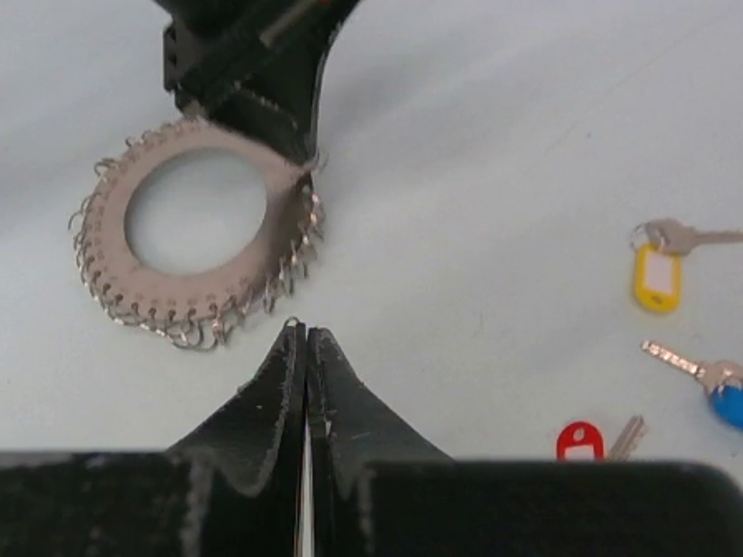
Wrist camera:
1. The yellow-tagged key near [657, 275] needs to end up where the tag near [742, 408] is; how far left/right, up/down and forward/back should it go by the camera's axes?
(A) right: 15 mm, up: 61 mm and back: 45 mm
(B) right: 15 mm, down: 61 mm and back: 45 mm
(B) right: 15 mm, down: 61 mm and back: 45 mm
2. Based on the image, is the yellow-tagged key more than 10 mm across?
(A) Yes
(B) No
(A) Yes
